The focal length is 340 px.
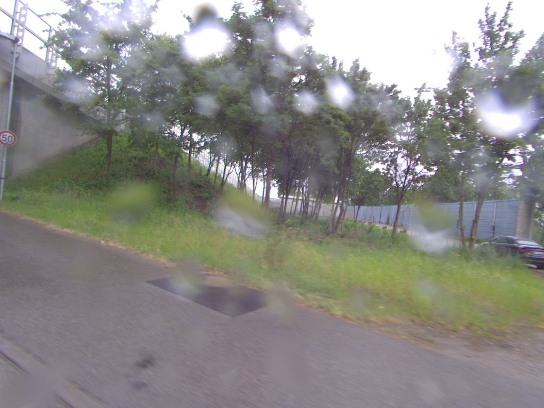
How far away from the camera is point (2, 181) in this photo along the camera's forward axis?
20.0 metres

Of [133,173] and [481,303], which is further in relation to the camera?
[133,173]

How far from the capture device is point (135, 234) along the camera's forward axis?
9355 millimetres

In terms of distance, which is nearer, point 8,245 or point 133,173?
point 8,245

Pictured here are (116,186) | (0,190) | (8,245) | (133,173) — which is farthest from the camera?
(133,173)

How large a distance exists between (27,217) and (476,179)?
14.6m

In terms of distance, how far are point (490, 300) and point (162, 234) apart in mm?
7892

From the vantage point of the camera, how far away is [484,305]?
232 inches

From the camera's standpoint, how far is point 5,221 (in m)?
10.2

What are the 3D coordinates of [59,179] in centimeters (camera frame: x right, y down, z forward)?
(-1143, -129, 1906)

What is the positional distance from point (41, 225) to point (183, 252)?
524cm

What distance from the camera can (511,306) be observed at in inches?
238

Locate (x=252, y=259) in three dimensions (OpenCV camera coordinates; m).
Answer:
(-0.44, 1.23, 7.67)

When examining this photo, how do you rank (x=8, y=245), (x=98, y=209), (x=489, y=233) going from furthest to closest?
(x=489, y=233) → (x=98, y=209) → (x=8, y=245)

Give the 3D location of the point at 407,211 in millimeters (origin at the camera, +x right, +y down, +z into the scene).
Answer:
(25310, 1425, 60757)

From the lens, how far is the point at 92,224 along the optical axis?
10.6 m

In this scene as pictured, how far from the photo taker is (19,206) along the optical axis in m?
12.9

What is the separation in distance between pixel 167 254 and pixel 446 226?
4480 centimetres

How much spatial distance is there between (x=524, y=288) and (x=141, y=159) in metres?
24.3

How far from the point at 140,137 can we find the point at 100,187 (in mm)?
4192

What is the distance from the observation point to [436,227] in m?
46.8

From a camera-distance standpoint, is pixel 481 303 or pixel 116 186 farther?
pixel 116 186

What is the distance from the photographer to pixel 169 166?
2708 centimetres
